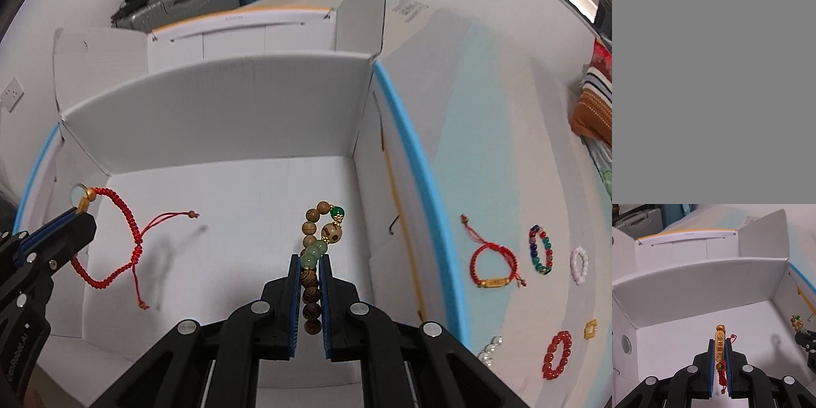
**Question:** Report the point-to-point distance between the gold bar charm located at x=720, y=347 and the spot at x=737, y=210.
(a) 2163 millimeters
(b) 1227 millimeters
**Answer:** b

**Question:** Report the point-to-point distance between the spot at x=802, y=268 and the spot at x=666, y=339.
(a) 562 millimeters
(b) 969 millimeters
**Answer:** a

**Question:** Report the point-to-point distance between the spot at x=729, y=367 and the spot at x=685, y=357.
(a) 158 millimeters
(b) 255 millimeters
**Answer:** a

